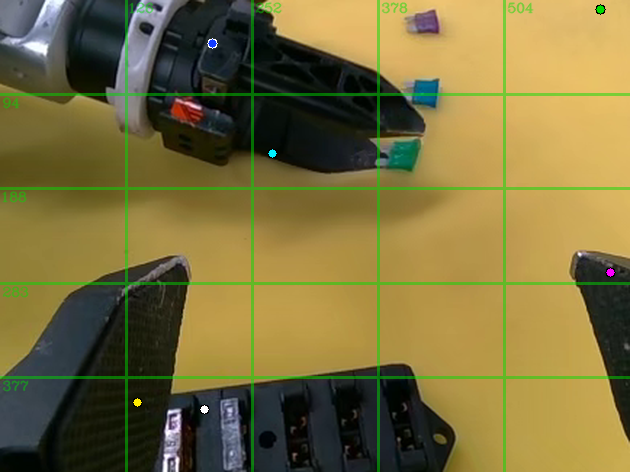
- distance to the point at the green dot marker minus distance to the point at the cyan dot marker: 0.075 meters
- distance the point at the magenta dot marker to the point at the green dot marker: 0.308 meters
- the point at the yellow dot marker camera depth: 0.080 meters
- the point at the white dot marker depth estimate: 0.169 meters
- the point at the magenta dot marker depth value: 0.092 meters
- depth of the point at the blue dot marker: 0.207 meters
